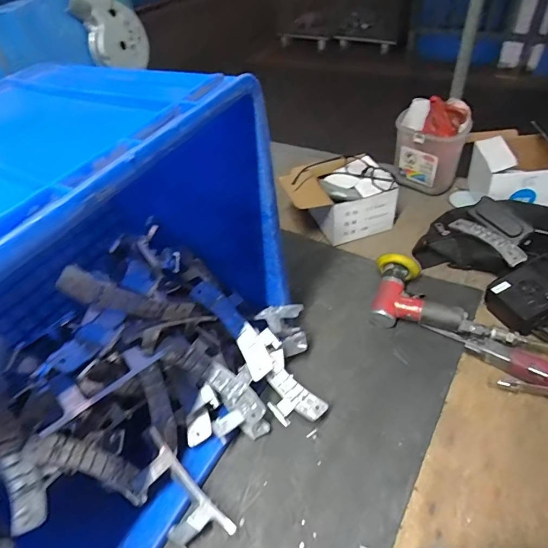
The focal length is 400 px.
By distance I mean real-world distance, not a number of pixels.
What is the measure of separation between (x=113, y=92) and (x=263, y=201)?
0.18 metres

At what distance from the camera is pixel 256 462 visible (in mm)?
512

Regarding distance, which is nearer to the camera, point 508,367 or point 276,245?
point 276,245

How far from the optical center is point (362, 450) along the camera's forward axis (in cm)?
51.3

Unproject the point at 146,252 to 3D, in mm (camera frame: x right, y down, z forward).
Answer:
(-168, -28, 528)

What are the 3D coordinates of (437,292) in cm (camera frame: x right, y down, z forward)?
(28.6, 3.3, 70.3)

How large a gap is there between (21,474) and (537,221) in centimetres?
79.6

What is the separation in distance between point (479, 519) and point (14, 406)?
510 mm

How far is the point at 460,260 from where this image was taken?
697 mm

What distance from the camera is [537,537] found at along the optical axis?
1.384 feet

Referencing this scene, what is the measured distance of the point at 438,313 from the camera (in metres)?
0.60

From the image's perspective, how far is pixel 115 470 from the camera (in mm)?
469

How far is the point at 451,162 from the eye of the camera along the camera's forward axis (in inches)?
33.04

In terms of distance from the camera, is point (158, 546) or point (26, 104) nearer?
point (26, 104)

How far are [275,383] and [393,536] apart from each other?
0.21 meters

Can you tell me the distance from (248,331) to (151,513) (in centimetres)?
24.0

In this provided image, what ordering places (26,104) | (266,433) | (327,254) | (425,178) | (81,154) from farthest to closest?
(425,178) → (327,254) → (266,433) → (26,104) → (81,154)

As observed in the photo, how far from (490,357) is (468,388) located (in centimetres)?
5.6

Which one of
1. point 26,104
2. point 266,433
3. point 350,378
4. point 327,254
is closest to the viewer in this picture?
point 26,104

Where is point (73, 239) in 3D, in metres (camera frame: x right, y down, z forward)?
(-0.284, -0.049, 0.570)

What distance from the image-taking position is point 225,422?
496 mm

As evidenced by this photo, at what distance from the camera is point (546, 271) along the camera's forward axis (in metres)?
0.62

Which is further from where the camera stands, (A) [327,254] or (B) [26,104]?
(A) [327,254]
